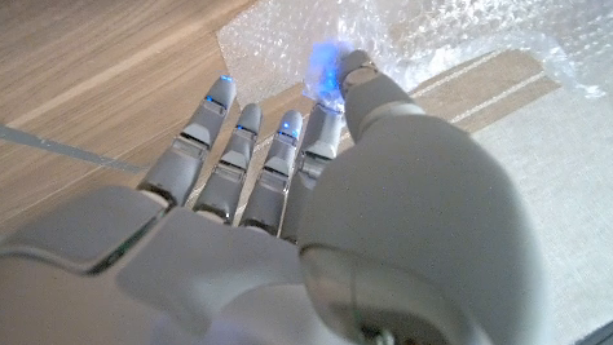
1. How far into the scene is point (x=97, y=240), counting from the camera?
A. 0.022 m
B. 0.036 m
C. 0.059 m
C.
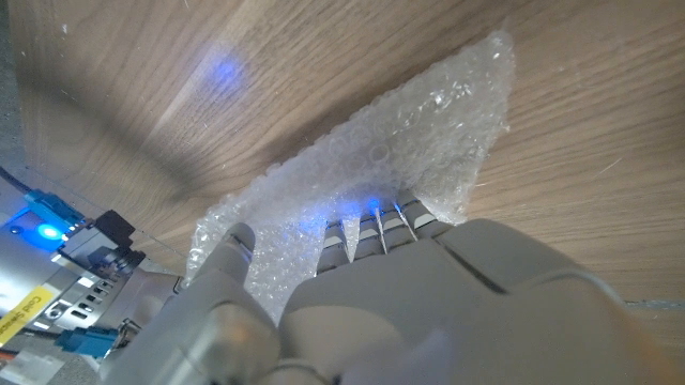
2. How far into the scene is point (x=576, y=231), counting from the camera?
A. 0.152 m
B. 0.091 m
A.
